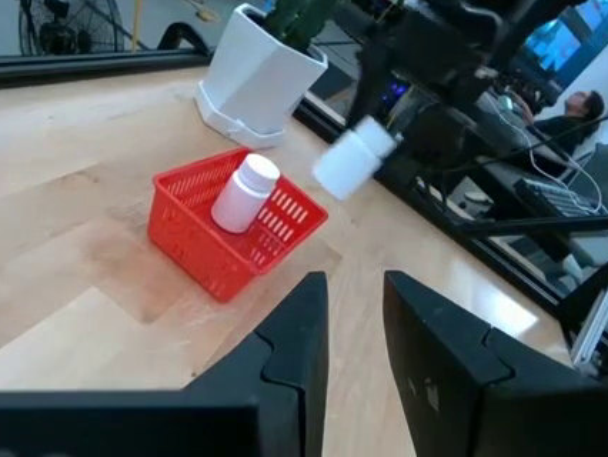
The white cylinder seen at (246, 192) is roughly 38 mm across.
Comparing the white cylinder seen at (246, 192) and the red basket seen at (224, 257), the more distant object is the white cylinder.
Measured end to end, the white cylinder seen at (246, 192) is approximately 77 mm.
